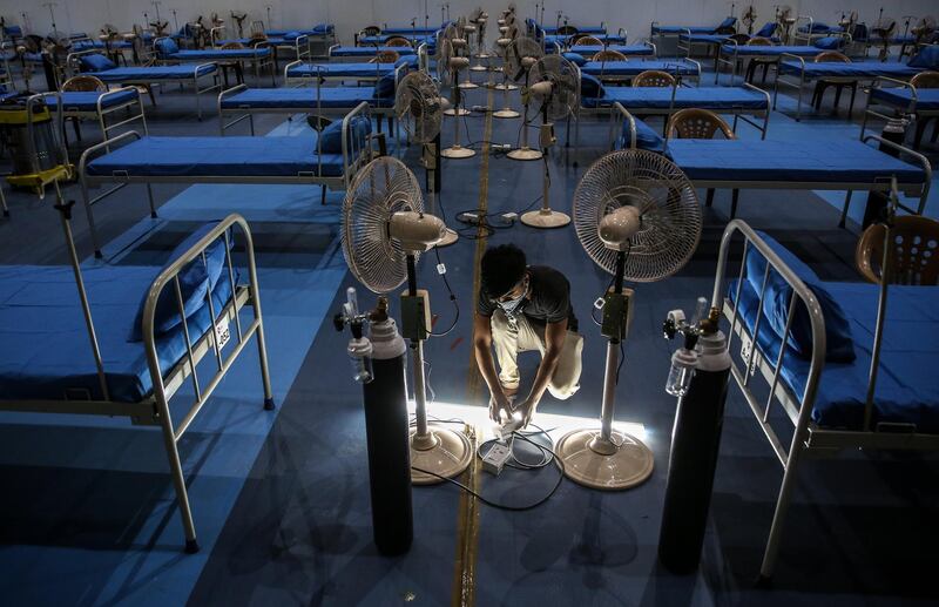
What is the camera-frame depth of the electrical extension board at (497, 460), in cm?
287.9
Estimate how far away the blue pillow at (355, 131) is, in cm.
514.1
